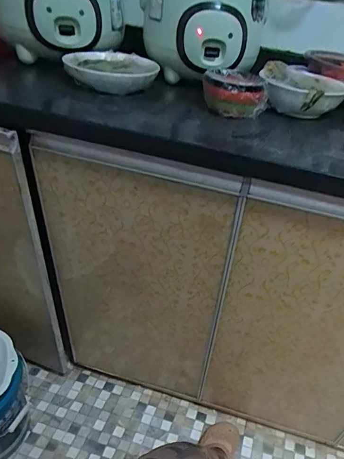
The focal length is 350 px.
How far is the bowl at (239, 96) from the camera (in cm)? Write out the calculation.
Edges: (203, 94), (267, 94)
Real size ≈ 12.1 cm
Size in the image = 267 - 203 = 64 px
Depth = focal length · real size / size in the image = 350 · 12.1 / 64 = 66.2 cm
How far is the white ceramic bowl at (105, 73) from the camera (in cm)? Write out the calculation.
Edges: (62, 61), (159, 71)
Real size ≈ 20.3 cm
Size in the image = √((159 - 62)² + (71 - 61)²) = 98 px
Depth = focal length · real size / size in the image = 350 · 20.3 / 98 = 72.5 cm
